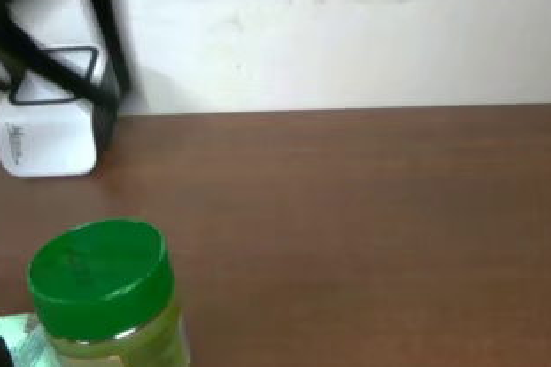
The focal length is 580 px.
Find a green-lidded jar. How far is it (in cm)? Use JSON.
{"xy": [101, 279], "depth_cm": 26.6}
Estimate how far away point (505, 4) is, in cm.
58.0
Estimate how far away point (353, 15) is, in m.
0.593
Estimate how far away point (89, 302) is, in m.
0.253
